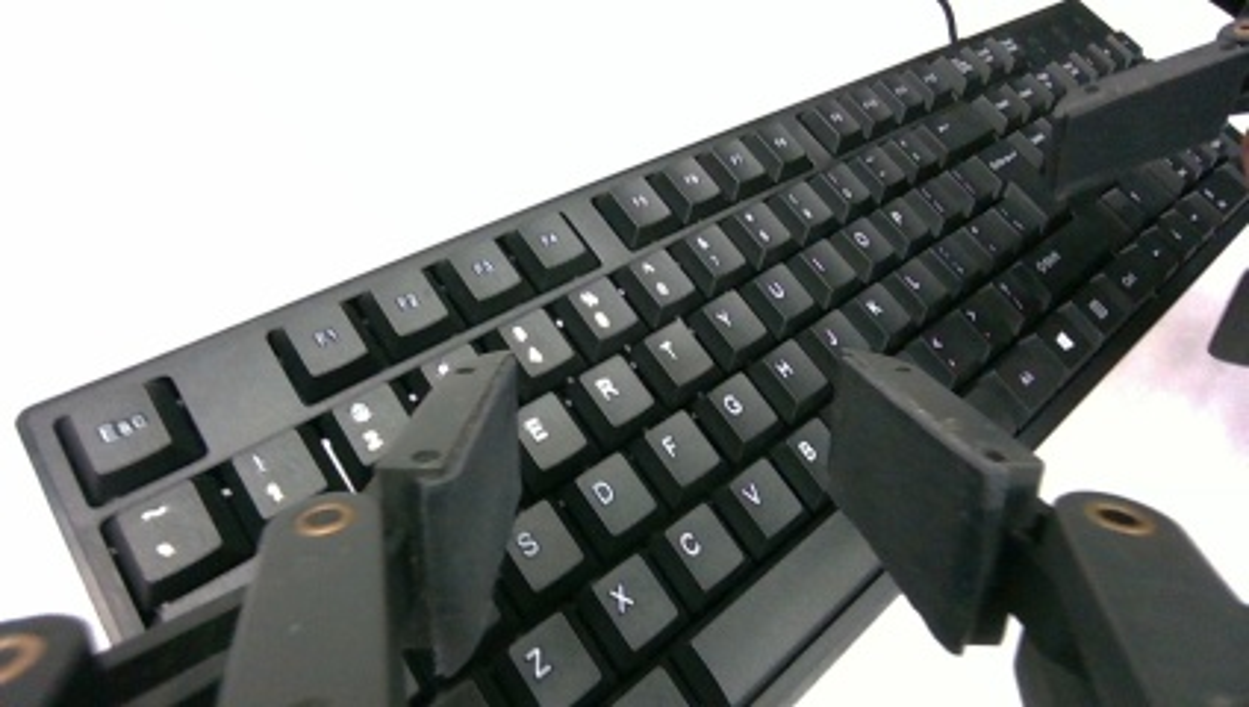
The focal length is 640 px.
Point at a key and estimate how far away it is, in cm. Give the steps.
Pixel: (128, 434)
Endpoints: (110, 394), (149, 480)
Span in the image = √((149 - 110)² + (480 - 394)²) = 94 px
Physical span ≈ 1.8 cm
Depth = focal length · physical span / span in the image = 640 · 1.8 / 94 = 12.3 cm
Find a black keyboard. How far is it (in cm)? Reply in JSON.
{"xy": [855, 225], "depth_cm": 19.0}
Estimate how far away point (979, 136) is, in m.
0.228
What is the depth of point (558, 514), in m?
0.131
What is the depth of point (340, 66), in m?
0.201
